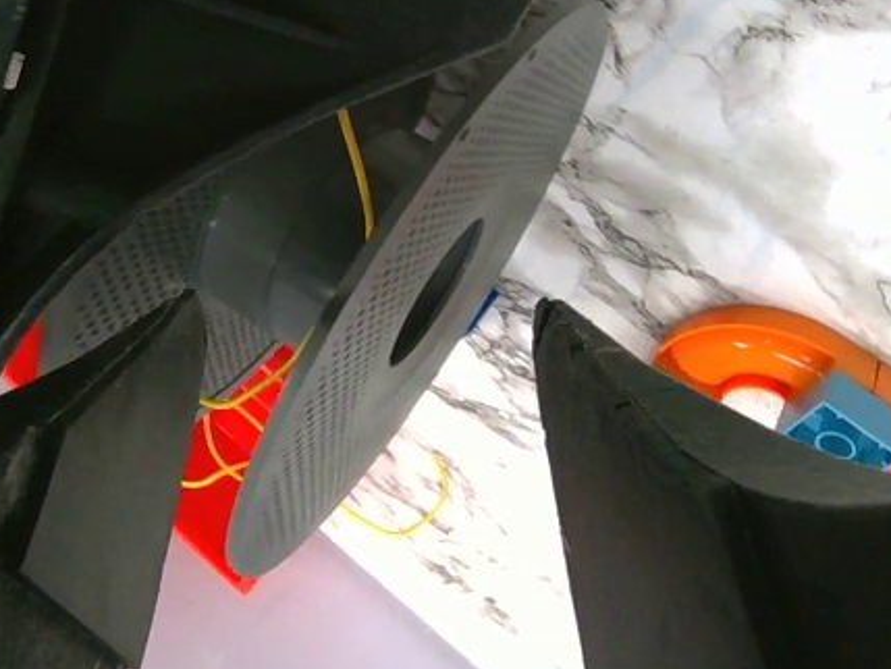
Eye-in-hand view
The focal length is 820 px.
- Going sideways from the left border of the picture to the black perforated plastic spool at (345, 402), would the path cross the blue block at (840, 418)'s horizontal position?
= no
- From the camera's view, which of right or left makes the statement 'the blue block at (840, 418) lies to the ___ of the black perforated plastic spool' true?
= right
